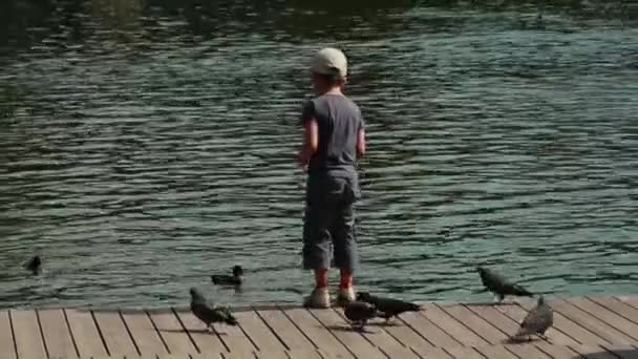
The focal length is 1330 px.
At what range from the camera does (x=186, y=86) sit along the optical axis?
135 ft

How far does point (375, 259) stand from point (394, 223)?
263 centimetres

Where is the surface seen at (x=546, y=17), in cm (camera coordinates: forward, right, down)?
(6438, 1098, -784)

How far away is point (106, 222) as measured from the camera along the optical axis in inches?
917

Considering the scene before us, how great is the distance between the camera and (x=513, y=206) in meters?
24.0

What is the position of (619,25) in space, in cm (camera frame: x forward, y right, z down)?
(5959, 1345, -688)

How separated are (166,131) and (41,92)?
8.69 meters

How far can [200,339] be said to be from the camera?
11.1 metres

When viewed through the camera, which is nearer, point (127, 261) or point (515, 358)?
point (515, 358)

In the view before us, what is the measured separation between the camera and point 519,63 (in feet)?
152

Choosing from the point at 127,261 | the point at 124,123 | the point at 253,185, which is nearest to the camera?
the point at 127,261

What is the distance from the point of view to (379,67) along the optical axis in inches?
1786

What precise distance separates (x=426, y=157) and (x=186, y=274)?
1002cm

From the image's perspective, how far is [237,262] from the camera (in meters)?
20.6

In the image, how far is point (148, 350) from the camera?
10.8m

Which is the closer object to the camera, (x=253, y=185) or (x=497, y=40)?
(x=253, y=185)

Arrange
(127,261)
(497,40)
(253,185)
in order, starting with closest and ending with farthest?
(127,261) → (253,185) → (497,40)

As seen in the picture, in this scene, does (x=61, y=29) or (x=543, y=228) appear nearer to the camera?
(x=543, y=228)

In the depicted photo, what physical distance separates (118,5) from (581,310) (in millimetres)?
64532

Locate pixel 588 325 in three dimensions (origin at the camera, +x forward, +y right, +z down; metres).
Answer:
(11.56, 2.34, 1.27)

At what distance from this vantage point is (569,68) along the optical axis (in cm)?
4456

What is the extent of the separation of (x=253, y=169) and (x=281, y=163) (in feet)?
3.12

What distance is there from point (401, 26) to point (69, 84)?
22.0m
